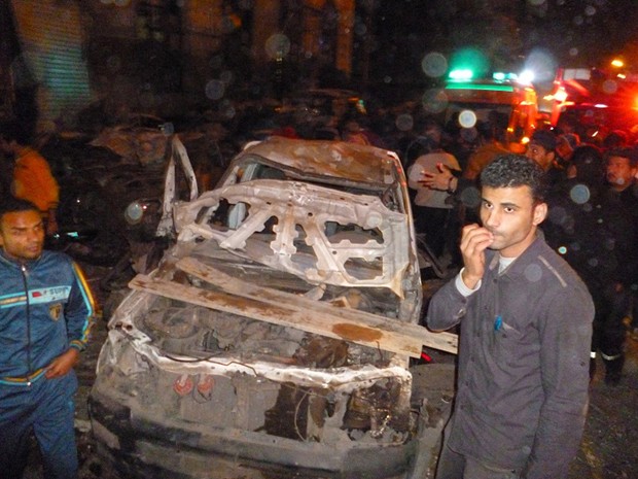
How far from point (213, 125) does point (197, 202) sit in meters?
6.56

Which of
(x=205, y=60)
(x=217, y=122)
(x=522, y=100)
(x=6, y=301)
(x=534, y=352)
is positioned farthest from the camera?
(x=205, y=60)

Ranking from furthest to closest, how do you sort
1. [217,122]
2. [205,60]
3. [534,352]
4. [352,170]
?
[205,60]
[217,122]
[352,170]
[534,352]

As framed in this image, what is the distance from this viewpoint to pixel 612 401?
404cm

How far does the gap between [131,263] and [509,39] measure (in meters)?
25.3

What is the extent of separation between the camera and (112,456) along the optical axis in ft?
8.15

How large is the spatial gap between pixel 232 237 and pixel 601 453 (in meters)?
3.08

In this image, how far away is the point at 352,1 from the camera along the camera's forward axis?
2223cm

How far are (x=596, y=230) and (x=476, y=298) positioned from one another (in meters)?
2.19

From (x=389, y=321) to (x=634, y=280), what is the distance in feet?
7.96

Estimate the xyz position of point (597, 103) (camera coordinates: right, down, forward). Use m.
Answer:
(9.04, -4.41, 15.52)

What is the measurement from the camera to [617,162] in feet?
11.9

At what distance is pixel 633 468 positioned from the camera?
131 inches

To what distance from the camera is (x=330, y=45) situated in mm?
21828

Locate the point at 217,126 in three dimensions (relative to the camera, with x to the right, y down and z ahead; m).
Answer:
(-2.02, -2.26, 9.53)

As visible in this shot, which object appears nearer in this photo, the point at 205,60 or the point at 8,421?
the point at 8,421

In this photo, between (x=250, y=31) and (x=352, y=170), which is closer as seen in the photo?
(x=352, y=170)

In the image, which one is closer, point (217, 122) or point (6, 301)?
point (6, 301)

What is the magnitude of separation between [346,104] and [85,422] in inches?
425

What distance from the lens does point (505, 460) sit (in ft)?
6.18

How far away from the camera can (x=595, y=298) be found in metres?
3.71

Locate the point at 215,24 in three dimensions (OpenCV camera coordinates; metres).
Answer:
(-3.21, -6.68, 14.84)

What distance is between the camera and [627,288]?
151 inches
